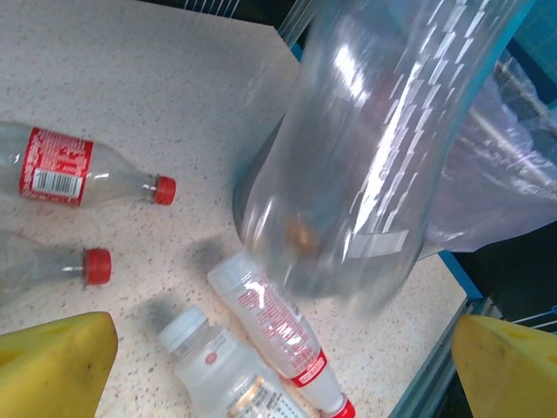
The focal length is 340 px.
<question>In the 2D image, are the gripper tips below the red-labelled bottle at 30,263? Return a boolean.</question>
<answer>True.</answer>
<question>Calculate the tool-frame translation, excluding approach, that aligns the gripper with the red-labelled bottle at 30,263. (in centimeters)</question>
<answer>Left 17.8 cm, down 6.9 cm.</answer>
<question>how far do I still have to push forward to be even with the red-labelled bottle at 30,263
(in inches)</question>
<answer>4.8 in.</answer>
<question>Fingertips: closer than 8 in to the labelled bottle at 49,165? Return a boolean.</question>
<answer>False</answer>
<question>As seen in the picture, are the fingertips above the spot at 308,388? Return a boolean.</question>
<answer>True.</answer>
